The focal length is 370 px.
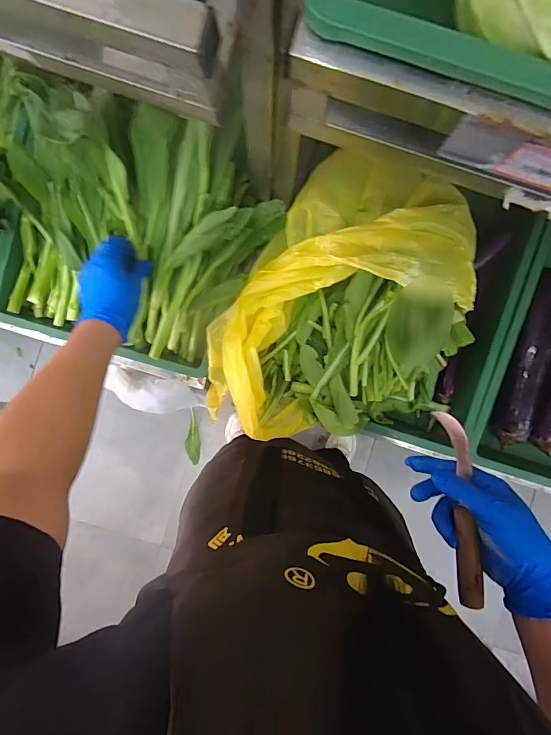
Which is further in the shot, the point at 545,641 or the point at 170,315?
the point at 170,315

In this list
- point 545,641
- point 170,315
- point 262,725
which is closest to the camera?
point 262,725

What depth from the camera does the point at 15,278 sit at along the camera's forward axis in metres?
0.58

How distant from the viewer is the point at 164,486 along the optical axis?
116.4cm

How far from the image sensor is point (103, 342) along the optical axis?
15.54 inches

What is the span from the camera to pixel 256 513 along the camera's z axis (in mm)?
383

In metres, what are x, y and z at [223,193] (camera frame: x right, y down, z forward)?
(-0.067, -0.226, 0.489)

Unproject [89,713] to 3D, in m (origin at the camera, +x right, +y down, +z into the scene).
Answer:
(-0.086, 0.160, 0.173)

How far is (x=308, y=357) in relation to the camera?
1.764ft

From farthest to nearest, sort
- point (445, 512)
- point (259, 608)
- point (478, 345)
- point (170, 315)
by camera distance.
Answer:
point (478, 345) → point (170, 315) → point (445, 512) → point (259, 608)

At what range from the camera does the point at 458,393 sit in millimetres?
601

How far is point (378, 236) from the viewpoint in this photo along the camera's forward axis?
43.6 cm

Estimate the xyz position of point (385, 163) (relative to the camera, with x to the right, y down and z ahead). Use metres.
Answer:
(0.141, -0.262, 0.483)

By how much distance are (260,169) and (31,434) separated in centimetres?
36.1

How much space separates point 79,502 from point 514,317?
48.45 inches

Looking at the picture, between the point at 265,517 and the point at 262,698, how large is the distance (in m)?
0.21

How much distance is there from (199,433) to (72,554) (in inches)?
19.52

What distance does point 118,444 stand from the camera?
3.961ft

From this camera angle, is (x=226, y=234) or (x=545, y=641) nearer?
(x=545, y=641)

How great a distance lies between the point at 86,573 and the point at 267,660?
1.14 meters

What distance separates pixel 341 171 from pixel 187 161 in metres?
0.20

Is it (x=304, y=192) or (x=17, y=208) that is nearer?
(x=304, y=192)

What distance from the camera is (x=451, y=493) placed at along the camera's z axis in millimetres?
357
